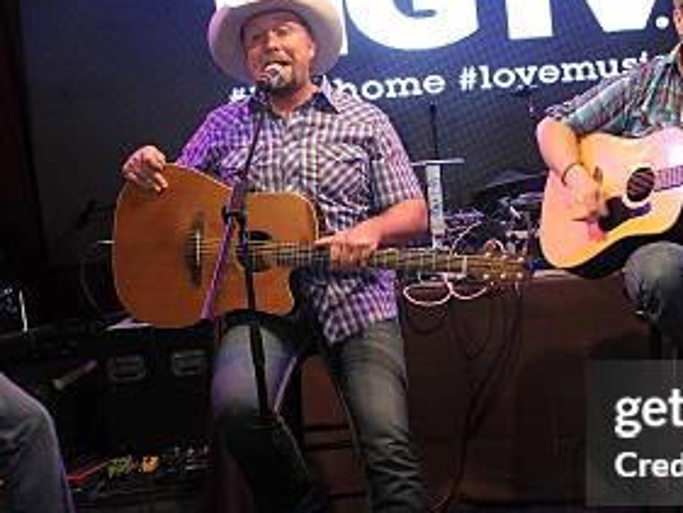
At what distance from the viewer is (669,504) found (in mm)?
4026

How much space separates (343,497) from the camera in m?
4.48

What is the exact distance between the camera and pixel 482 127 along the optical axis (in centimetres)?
697

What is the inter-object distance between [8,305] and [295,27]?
131cm

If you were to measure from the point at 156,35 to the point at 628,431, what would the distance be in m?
4.48

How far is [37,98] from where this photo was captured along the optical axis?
729 cm

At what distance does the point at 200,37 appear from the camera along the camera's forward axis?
23.4 feet

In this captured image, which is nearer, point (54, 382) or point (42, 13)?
point (54, 382)

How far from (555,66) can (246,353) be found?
13.3ft

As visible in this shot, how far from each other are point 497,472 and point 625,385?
85 centimetres

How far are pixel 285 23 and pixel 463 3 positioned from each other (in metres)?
3.42

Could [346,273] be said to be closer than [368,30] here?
Yes

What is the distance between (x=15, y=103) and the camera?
7173 mm

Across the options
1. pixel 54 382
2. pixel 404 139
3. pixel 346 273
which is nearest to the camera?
pixel 346 273

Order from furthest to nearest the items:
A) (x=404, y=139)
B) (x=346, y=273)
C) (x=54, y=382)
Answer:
(x=404, y=139) > (x=54, y=382) > (x=346, y=273)

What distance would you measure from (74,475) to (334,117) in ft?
9.45

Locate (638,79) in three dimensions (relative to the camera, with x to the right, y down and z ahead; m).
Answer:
(1.09, -0.65, 3.88)

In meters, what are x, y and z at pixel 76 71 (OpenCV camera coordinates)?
(-1.71, -1.20, 7.26)

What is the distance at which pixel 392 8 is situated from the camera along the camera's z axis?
22.5ft

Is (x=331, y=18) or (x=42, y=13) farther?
(x=42, y=13)

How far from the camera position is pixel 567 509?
4.40m

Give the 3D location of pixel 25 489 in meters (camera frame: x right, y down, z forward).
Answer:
(-1.01, 0.75, 3.60)

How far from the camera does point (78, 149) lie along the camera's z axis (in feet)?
23.9
